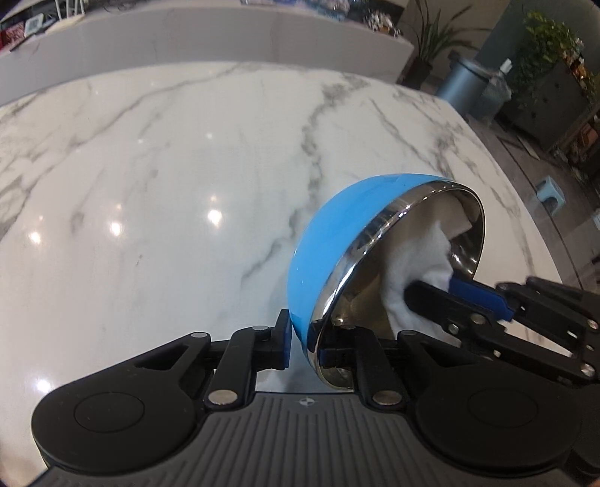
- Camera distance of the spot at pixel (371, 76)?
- Roughly 1330 millimetres from the viewpoint.
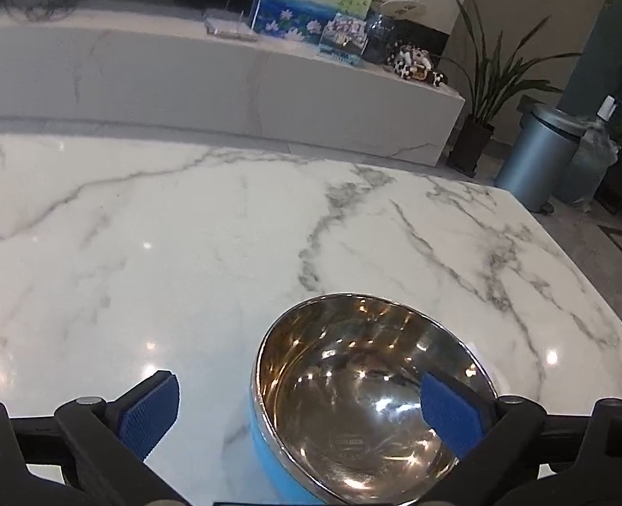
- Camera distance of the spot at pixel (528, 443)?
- Roughly 78 millimetres from the viewpoint.
